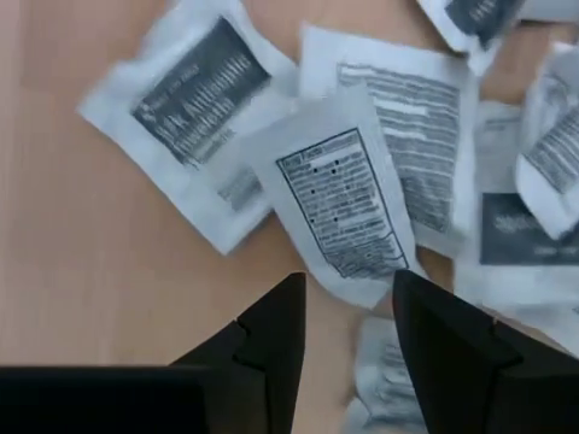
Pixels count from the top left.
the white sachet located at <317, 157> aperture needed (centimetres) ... 3
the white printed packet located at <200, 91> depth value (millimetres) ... 98
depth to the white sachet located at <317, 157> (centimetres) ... 10
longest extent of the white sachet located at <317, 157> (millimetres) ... 51
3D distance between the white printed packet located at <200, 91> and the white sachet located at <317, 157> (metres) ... 0.03
